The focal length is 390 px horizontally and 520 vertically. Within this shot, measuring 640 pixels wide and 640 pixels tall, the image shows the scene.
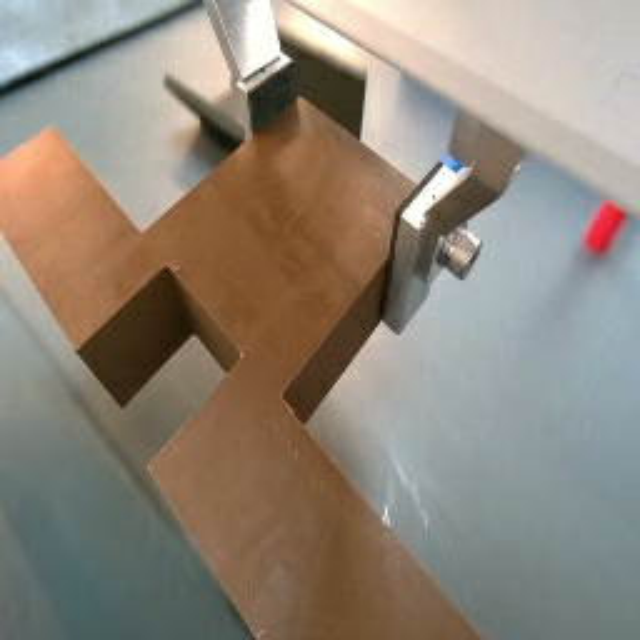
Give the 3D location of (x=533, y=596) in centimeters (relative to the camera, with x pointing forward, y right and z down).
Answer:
(15.8, 9.0, 8.5)

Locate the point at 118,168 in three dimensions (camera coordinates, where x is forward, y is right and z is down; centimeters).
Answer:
(29.1, -14.6, -8.5)

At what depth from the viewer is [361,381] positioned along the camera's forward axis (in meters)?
0.206

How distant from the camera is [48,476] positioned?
0.175m

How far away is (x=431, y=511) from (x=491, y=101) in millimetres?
145

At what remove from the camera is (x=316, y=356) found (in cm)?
11.3

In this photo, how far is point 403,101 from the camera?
0.349 metres

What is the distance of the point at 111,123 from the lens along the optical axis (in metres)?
0.320

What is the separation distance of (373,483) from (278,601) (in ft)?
0.339

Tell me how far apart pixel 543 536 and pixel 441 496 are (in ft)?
0.147

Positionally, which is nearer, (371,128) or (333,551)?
(333,551)

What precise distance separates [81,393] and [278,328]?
14.0 cm

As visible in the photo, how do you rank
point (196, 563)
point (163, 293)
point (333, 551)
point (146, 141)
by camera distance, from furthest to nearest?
point (146, 141)
point (196, 563)
point (163, 293)
point (333, 551)

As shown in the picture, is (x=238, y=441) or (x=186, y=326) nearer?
(x=238, y=441)

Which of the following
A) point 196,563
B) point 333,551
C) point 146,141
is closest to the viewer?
point 333,551

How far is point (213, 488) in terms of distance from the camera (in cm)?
9.4

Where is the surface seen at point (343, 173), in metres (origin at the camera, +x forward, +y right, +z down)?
(0.142, 0.011, -0.040)

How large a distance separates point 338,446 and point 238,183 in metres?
0.104

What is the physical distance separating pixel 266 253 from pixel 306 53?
0.211 meters

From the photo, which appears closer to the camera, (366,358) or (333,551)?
(333,551)

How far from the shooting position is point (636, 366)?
215 mm

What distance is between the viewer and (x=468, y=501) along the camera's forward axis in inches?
6.96

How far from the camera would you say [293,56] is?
0.979 ft
